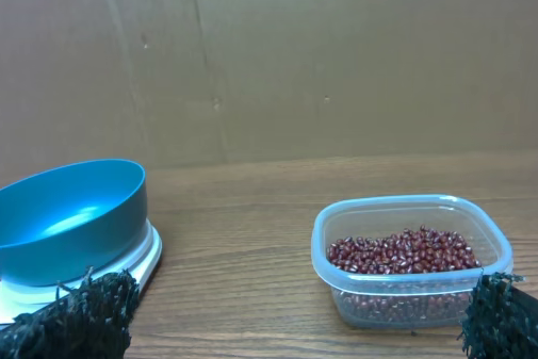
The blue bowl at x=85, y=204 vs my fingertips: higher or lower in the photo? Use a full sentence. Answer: The blue bowl at x=85, y=204 is higher in the photo.
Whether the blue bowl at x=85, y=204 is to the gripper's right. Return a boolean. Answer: False
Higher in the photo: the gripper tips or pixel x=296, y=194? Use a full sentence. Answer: Pixel x=296, y=194 is higher in the photo.
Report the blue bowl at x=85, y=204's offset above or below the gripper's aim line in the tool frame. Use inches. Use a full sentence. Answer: The up/down move of the end effector in its own frame that lines it up with the blue bowl at x=85, y=204 is 5.8 in down.
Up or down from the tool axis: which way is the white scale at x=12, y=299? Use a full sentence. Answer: For pointing at the white scale at x=12, y=299, the required vertical shift in the gripper's frame is down.
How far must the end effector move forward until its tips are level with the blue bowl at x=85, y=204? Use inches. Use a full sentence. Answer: In the gripper's forward direction, the gap from the tips to the blue bowl at x=85, y=204 measures 11.4 in.
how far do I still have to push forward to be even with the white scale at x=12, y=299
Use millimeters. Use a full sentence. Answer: The fingertips would draw even with the white scale at x=12, y=299 after a forward move of 168 mm.
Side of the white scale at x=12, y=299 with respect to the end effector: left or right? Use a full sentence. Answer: Aligning the TCP with the white scale at x=12, y=299 requires a shift to the left.
